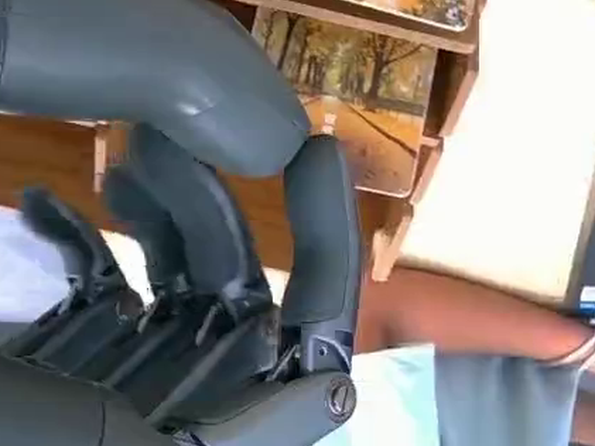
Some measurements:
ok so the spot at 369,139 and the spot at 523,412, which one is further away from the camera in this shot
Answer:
spot at 523,412
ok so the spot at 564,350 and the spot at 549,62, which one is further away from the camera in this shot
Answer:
spot at 564,350
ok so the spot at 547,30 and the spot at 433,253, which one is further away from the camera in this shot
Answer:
spot at 433,253
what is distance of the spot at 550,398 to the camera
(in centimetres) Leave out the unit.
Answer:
48.5
